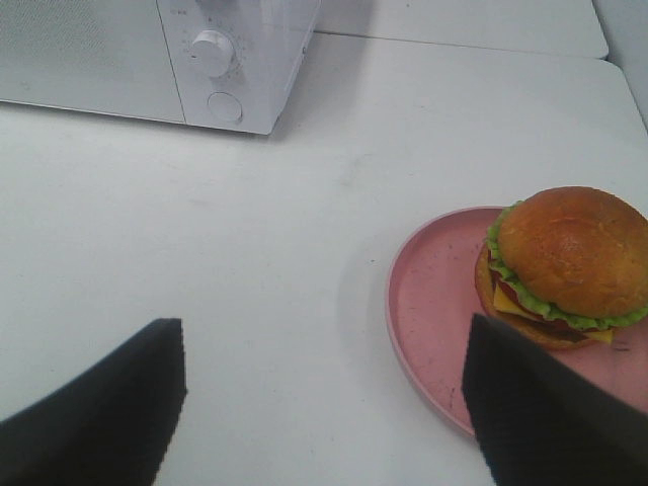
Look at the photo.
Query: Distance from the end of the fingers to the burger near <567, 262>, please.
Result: 25.9 centimetres.
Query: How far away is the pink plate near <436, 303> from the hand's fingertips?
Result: 30.6 centimetres.
